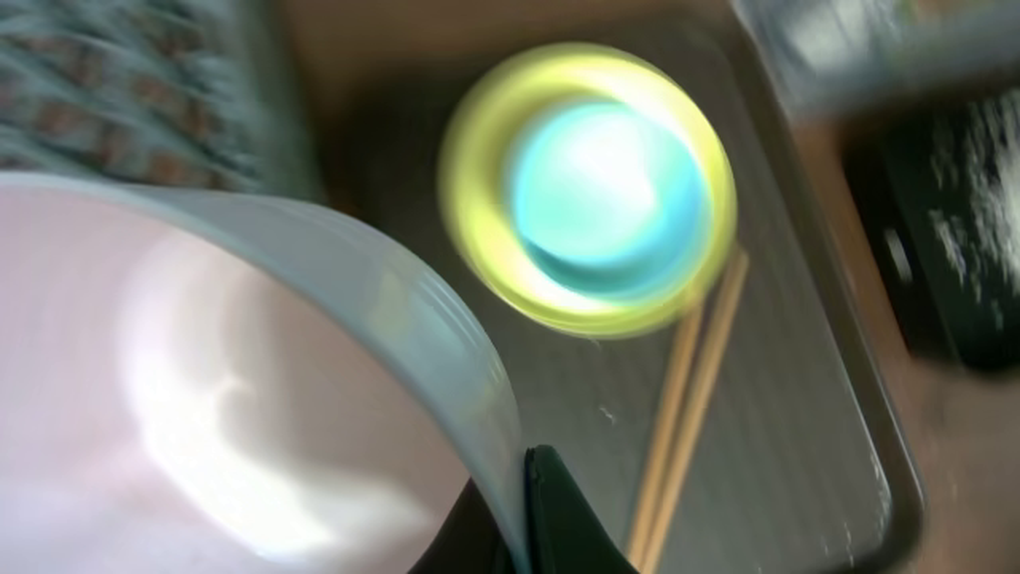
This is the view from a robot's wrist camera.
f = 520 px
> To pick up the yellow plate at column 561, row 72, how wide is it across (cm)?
~21.1 cm
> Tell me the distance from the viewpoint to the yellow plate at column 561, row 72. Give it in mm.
~346 mm
